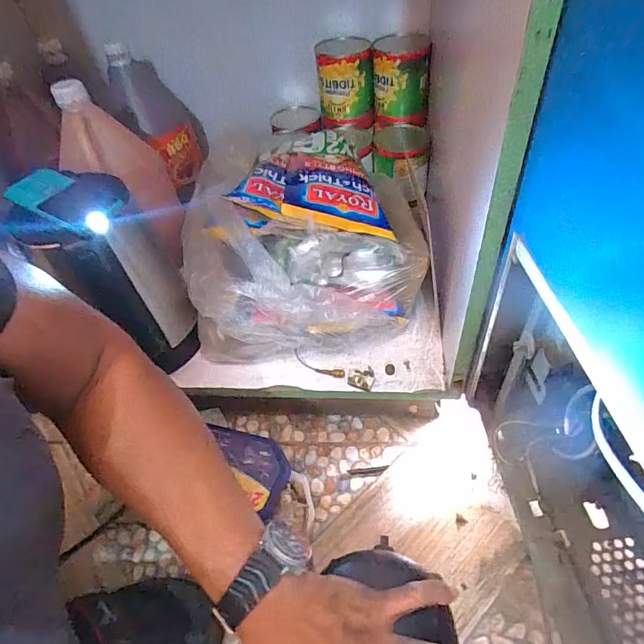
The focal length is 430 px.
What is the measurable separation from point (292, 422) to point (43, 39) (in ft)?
2.773

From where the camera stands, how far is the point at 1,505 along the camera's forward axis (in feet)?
0.729

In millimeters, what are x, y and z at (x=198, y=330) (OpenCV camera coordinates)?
(-168, 11, 596)

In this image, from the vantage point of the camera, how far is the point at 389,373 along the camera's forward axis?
56.2 cm

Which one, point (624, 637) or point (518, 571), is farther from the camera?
point (518, 571)

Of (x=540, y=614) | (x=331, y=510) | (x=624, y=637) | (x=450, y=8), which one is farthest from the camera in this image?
(x=450, y=8)

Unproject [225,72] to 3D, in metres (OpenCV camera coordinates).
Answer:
(-0.236, -0.619, 1.059)

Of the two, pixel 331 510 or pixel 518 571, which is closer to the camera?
pixel 518 571

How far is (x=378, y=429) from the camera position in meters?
0.633

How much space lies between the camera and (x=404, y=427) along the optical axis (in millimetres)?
632

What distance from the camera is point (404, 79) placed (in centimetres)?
72.2

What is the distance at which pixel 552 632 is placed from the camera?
455 mm

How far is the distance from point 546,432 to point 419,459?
182 mm

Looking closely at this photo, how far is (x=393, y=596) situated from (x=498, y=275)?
27.4 cm

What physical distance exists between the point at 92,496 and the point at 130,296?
303 millimetres

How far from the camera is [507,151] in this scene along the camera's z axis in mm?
300

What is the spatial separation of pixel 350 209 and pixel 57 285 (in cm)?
35.0

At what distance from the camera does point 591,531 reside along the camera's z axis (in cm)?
42.8

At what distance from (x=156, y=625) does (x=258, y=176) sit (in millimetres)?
545

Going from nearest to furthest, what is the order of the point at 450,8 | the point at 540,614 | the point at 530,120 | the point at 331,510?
1. the point at 530,120
2. the point at 540,614
3. the point at 331,510
4. the point at 450,8

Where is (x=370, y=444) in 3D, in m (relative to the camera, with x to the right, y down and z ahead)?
(0.072, 0.177, 0.621)

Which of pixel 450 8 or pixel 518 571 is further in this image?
pixel 450 8

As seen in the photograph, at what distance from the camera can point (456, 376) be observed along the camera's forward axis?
0.502 meters
